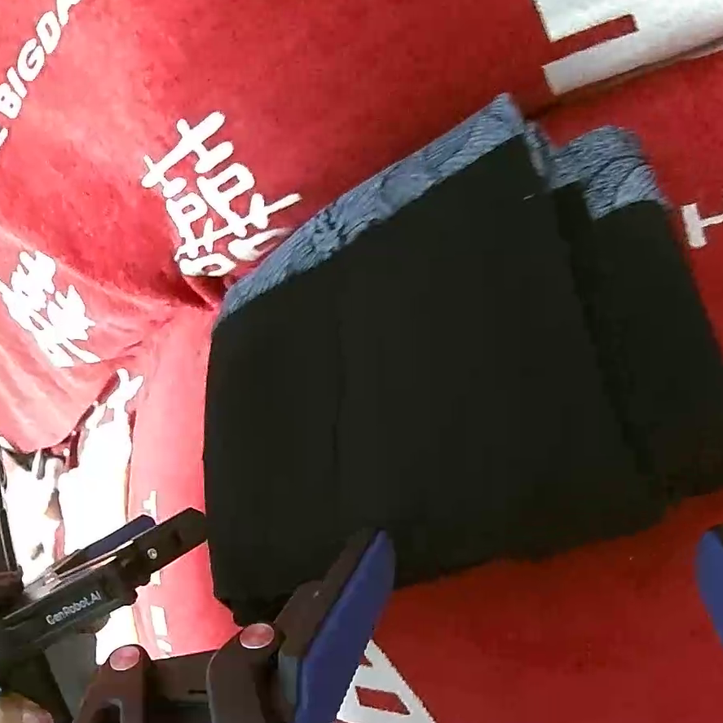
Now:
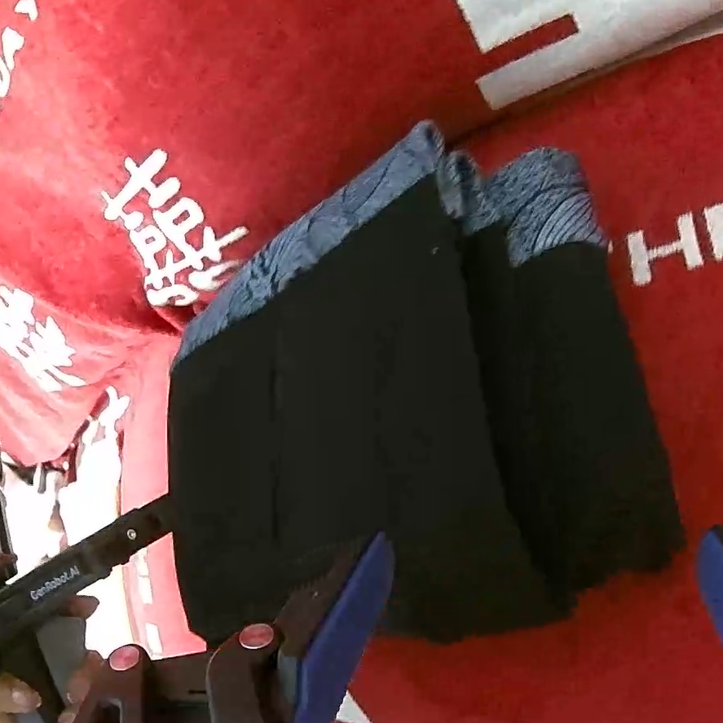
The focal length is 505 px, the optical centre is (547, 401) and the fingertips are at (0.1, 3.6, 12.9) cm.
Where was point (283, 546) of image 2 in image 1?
[338, 515]
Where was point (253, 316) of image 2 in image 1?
[315, 269]
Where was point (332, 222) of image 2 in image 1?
[411, 178]
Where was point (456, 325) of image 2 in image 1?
[551, 261]
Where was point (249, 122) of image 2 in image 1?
[317, 90]
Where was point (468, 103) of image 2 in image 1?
[532, 87]
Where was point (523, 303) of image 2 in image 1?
[604, 252]
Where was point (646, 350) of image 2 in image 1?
[706, 302]
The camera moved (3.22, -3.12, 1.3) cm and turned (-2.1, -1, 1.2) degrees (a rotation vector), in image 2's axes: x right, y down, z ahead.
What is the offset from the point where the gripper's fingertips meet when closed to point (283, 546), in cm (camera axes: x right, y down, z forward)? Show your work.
In image 1: (338, 515)
Lens distortion: too large to triangulate
Depth ≈ 19.0 cm
Right of the camera ≈ -11.4 cm
Down from the camera ≈ 6.3 cm
From the fingertips = (right, down, depth) - fingertips = (-11.4, 6.3, 19.0) - (0.1, 3.6, 12.9) = (-11.5, 2.7, 6.1) cm
Between the fingers? no
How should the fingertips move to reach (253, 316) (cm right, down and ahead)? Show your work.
In image 1: (315, 269)
Lens distortion: too large to triangulate
Depth ≈ 22.1 cm
Right of the camera ≈ -14.8 cm
Down from the camera ≈ -4.3 cm
From the fingertips = (right, down, depth) - fingertips = (-14.8, -4.3, 22.1) - (0.1, 3.6, 12.9) = (-14.9, -7.9, 9.2) cm
Between the fingers? no
